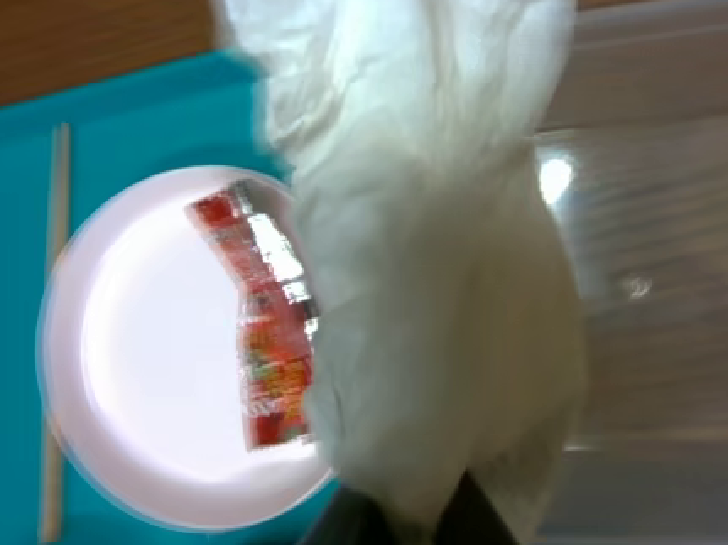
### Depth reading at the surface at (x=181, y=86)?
12.5 in.

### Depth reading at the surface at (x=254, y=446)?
11.6 in.

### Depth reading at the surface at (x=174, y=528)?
12.3 in.

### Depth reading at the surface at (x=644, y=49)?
10.2 in.

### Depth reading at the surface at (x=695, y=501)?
9.8 in.

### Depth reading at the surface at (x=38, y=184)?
13.5 in.

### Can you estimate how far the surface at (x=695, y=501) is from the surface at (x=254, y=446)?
8.7 in.

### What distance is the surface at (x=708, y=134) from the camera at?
10.0 in.

